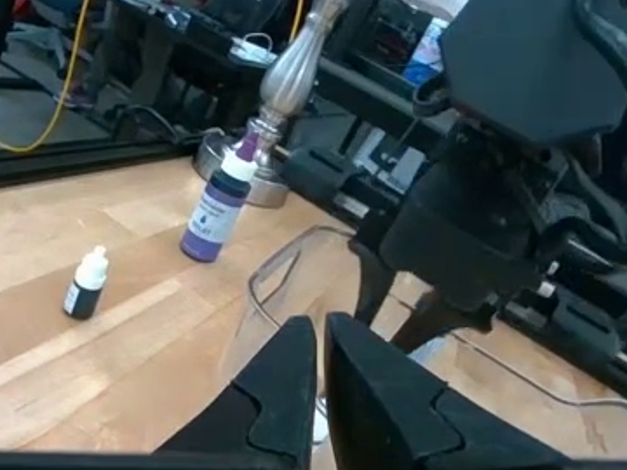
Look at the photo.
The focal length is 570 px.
Which side should I shove the white cap seen at [93, 268] from, left or right, so it slides out of the frame across the more distant side edge?
left
Suppose a robot must pull the blue bottle seen at [216, 213], not push it, so it lines up with the image centre. Which side of the blue bottle seen at [216, 213] should the gripper hold, right or left?
right
Sliding the white cap seen at [93, 268] straight sideways out of the frame, which way is the shorter trip, left or right?
left
